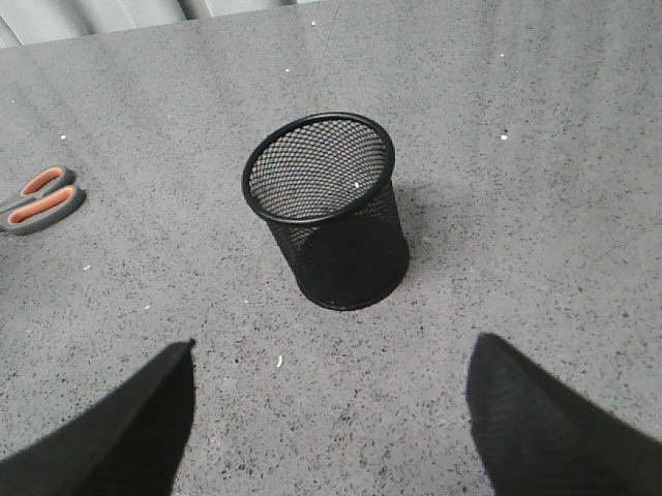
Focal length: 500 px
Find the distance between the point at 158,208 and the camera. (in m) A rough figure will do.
0.44

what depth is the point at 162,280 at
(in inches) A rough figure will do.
15

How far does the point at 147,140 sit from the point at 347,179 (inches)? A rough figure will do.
11

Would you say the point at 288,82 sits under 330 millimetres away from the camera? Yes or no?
No.

